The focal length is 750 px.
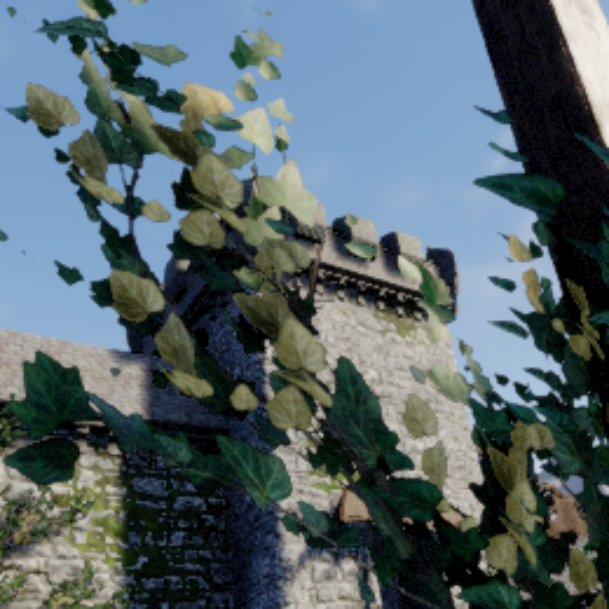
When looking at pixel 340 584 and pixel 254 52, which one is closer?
pixel 254 52

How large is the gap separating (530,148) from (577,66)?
0.80ft

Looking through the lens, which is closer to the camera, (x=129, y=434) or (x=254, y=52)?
(x=129, y=434)

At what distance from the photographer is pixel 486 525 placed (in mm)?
1290

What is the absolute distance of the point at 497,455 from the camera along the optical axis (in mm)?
1327

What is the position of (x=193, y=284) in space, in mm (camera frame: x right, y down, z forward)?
(-4330, -611, 32257)

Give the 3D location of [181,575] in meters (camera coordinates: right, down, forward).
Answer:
(-3.86, 8.80, 24.06)

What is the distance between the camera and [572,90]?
79.9 inches

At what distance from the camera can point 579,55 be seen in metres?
2.12

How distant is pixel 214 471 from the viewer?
3.34ft

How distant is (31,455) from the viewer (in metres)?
1.03

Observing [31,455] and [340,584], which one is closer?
[31,455]

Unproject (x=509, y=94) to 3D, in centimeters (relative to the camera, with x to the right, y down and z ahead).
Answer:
(62, -61, 226)

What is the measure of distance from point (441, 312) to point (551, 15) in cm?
107

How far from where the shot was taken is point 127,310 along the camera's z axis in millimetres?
1097

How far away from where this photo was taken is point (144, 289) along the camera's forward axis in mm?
1132

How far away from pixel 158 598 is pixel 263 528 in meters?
3.83

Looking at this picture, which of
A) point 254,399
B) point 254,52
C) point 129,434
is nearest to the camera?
point 129,434

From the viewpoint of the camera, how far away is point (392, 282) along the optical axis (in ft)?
105

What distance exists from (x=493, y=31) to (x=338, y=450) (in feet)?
5.69

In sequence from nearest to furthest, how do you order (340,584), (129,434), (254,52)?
(129,434) < (254,52) < (340,584)

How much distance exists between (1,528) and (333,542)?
23439mm

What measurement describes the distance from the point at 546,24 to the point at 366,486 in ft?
5.23
